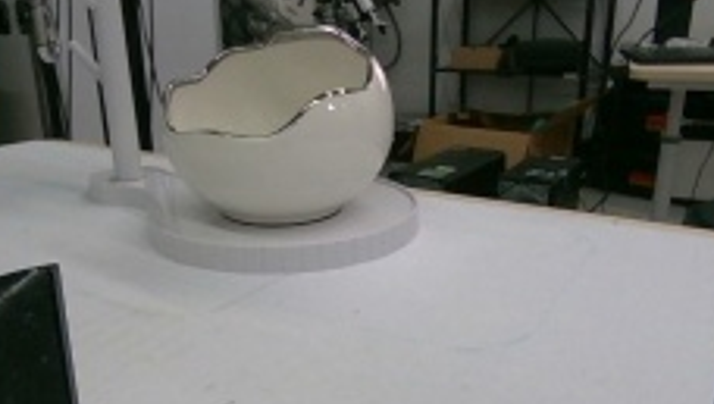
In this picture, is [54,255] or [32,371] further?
[54,255]

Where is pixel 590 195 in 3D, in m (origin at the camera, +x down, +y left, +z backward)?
(-0.019, -0.899, -2.692)

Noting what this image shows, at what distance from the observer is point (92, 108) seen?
2130 millimetres

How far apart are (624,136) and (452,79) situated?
979 mm

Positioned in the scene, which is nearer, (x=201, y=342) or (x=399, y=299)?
(x=201, y=342)

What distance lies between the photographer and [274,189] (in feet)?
1.187

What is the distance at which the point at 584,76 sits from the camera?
288.0 cm

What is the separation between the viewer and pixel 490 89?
3.320 meters

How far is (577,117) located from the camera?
273.8 centimetres

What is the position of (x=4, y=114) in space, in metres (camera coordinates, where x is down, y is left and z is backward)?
(-0.300, 1.207, -2.298)

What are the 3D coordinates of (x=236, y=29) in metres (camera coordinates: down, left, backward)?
(-0.714, 0.507, -2.892)

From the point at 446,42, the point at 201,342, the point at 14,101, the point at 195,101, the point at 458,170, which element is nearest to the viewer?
the point at 201,342

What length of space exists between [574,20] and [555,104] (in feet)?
1.214

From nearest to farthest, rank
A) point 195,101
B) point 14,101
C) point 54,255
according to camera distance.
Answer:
point 54,255, point 195,101, point 14,101

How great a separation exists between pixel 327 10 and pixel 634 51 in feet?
6.431

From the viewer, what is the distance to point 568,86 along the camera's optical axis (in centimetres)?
310.6

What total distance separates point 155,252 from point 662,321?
26.7 cm

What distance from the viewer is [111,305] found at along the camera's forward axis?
31.7 cm

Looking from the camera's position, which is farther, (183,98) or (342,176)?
(183,98)

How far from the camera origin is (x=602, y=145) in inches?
109.22

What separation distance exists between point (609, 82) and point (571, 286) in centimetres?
262.3

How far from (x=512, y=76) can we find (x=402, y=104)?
23.90 inches

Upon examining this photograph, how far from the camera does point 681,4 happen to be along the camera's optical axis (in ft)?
5.481
